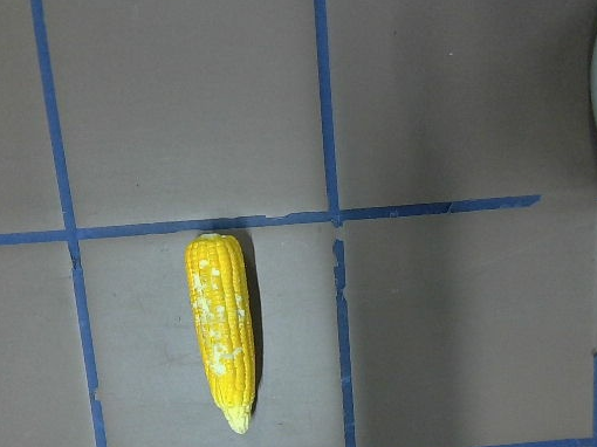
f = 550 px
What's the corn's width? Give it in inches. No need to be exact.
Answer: 2
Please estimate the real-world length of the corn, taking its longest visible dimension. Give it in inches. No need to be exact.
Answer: 7
